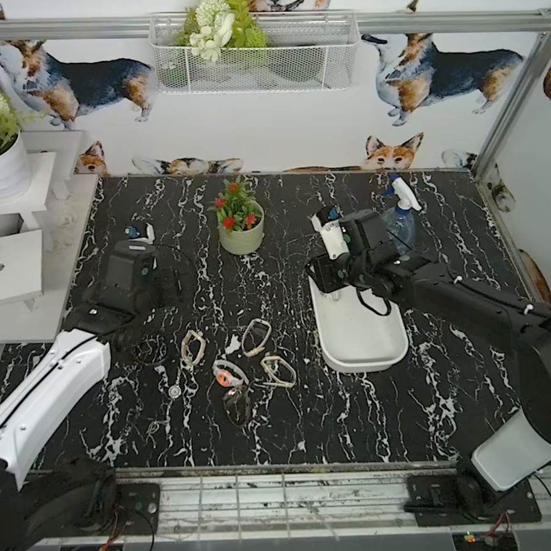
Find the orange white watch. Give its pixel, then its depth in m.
(227, 375), 0.868 m
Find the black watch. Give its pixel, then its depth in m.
(238, 401), 0.867 m
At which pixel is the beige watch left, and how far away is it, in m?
(185, 355), 0.915 m
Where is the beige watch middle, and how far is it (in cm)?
(255, 336), 94.8 cm
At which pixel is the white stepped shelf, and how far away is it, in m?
(53, 158), 0.959 m
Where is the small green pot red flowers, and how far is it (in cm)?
(240, 216), 100.2 cm
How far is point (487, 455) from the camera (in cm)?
63.8
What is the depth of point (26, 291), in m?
0.84
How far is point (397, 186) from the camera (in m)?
0.97
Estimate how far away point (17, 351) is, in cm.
93.5
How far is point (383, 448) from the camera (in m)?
0.82
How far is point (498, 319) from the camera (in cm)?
52.1
